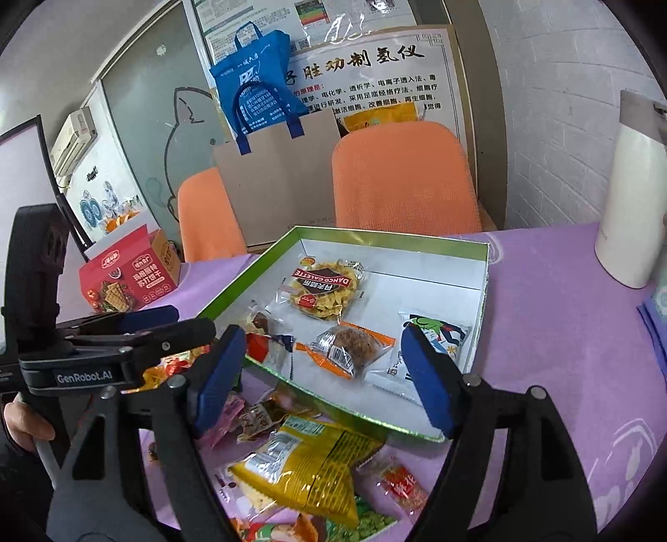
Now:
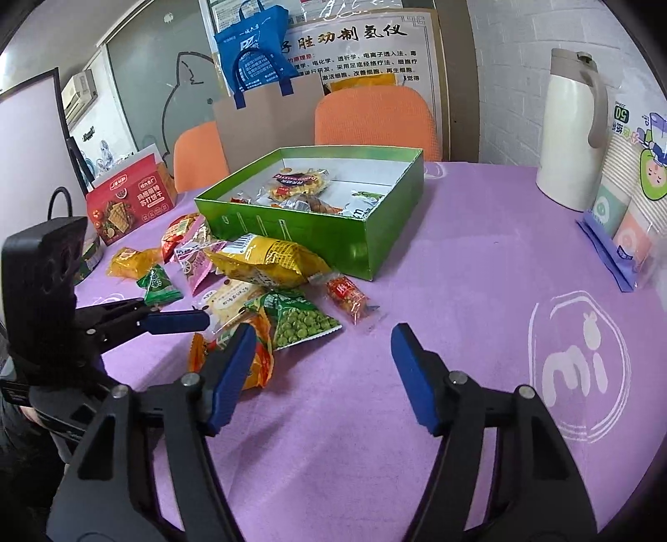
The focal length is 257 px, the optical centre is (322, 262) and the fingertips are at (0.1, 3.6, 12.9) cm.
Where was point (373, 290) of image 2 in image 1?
[433, 470]
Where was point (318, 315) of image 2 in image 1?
[372, 521]
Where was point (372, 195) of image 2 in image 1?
[430, 325]
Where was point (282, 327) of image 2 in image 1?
[333, 539]
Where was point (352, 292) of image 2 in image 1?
[412, 492]
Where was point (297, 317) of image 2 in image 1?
[349, 528]
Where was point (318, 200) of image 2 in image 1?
[358, 333]
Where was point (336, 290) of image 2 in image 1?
[394, 491]
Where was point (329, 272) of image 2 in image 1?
[379, 449]
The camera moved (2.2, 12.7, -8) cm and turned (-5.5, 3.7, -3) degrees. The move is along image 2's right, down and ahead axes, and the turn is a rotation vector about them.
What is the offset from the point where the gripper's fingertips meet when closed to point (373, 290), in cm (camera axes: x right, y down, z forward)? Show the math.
In image 1: (433, 470)
Lens distortion: too large to triangulate
Depth by eye: about 23.7 cm
Right of the camera: about 4.9 cm
Down from the camera: about 2.6 cm
From the fingertips = (right, down, depth) - fingertips = (4.9, 2.6, 23.7) - (0.1, 3.6, 12.9) = (4.8, -1.0, 10.8) cm
Between the fingers? no
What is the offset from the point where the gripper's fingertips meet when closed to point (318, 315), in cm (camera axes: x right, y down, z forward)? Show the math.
In image 1: (372, 521)
Lens distortion: too large to triangulate
Depth by eye: about 20.5 cm
Right of the camera = (x - centre x) * depth / focal length = (318 - 322) * 20.5 / 257 = -0.3 cm
Down from the camera = (y - centre y) * depth / focal length = (315 - 262) * 20.5 / 257 = 4.2 cm
From the fingertips = (right, down, depth) - fingertips = (-0.3, 4.2, 20.5) - (0.1, 3.6, 12.9) = (-0.4, 0.6, 7.6) cm
Between the fingers? no
